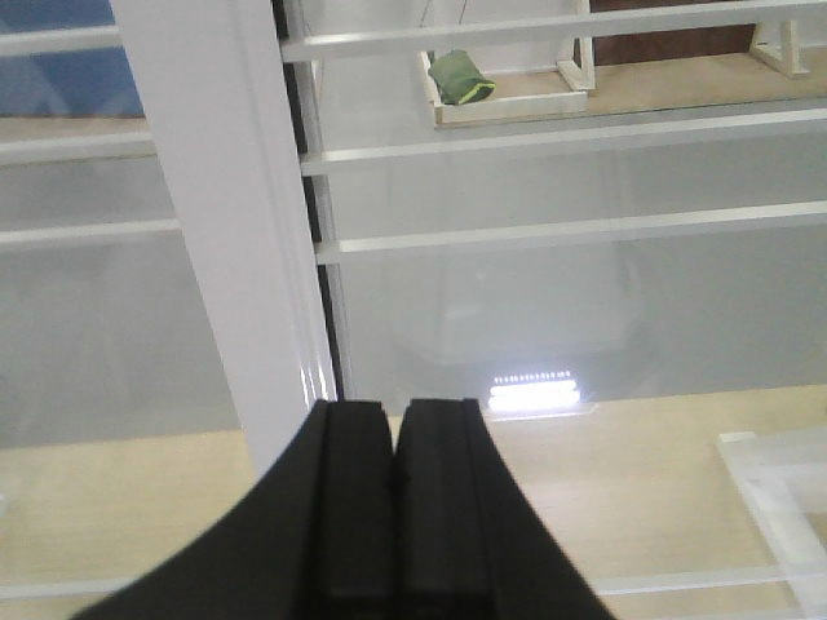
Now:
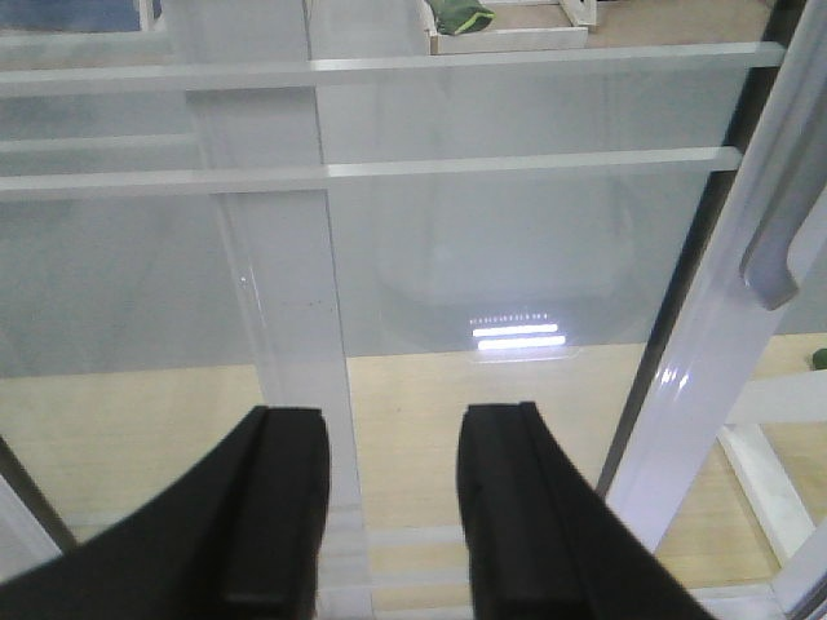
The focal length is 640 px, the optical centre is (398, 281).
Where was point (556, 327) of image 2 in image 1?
[572, 383]
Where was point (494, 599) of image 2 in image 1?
on the gripper
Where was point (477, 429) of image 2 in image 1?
on the gripper
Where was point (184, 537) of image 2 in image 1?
on the gripper
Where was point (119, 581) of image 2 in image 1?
on the gripper
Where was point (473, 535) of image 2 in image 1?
on the gripper
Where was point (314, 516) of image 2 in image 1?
on the gripper
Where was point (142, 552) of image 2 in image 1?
on the gripper
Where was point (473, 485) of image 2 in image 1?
on the gripper
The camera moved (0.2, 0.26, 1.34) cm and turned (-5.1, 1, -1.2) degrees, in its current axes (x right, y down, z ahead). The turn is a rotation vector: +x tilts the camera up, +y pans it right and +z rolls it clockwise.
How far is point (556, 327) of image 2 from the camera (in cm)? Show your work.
Same point in image 1: (572, 383)
Lens distortion: small
Corrected for the turn = (572, 383) rotated by (5.1, -1, 1.2) degrees = (557, 328)
Parallax in x = 557 − 556 = 1 px, too small to triangulate
Depth ≈ 51.4 cm
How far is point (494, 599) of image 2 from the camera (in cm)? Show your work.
Same point in image 1: it moves with the camera, so can't triangulate
Depth ≈ 7.5 cm
